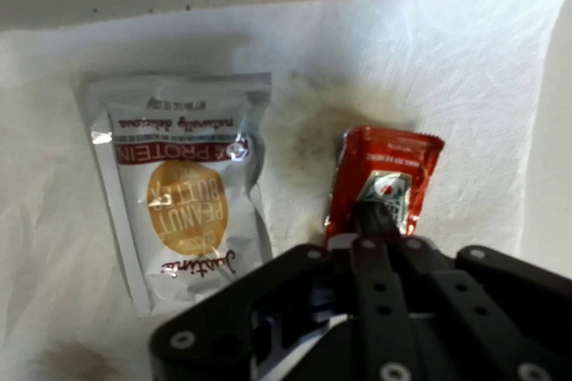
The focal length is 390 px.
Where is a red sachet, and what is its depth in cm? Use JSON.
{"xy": [389, 156], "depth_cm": 15.0}
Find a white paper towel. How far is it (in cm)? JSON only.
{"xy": [426, 66], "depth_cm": 14.7}
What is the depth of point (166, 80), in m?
0.146
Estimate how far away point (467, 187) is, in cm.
16.7
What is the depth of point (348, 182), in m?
0.156
